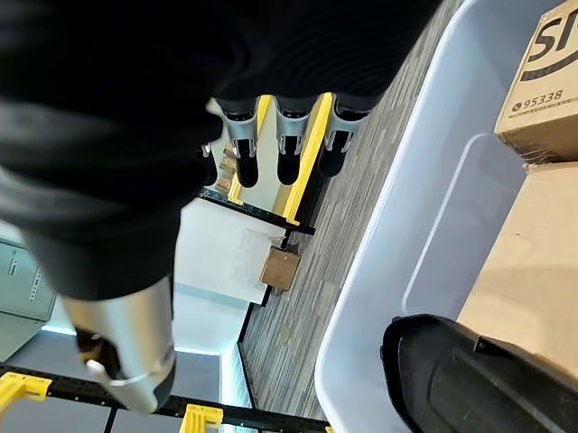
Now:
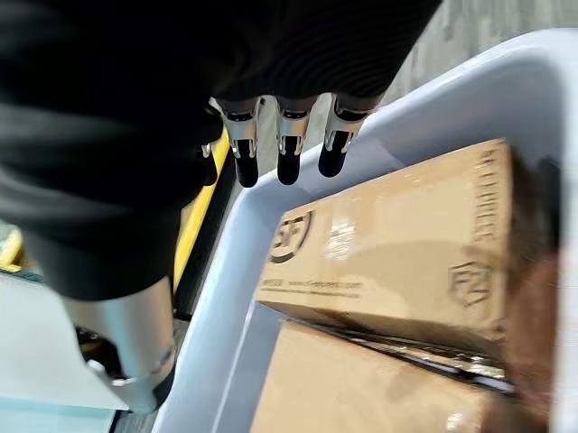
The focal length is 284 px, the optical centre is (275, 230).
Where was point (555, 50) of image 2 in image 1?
out of view
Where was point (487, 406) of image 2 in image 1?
out of view
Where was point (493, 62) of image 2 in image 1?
out of view
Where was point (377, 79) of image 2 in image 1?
on the gripper
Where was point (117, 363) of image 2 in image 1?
on the gripper
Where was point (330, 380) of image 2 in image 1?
out of view
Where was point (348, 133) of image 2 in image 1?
on the gripper
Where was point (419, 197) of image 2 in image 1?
out of view
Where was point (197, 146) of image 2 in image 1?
on the gripper
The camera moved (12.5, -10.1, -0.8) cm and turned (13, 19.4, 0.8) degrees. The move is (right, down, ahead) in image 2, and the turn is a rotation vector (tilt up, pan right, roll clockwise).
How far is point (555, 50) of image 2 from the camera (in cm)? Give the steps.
Same point in image 1: out of view, so can't triangulate
Depth ≈ 16.2 cm
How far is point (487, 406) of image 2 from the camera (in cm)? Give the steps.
Same point in image 1: out of view, so can't triangulate
Depth ≈ 18.6 cm
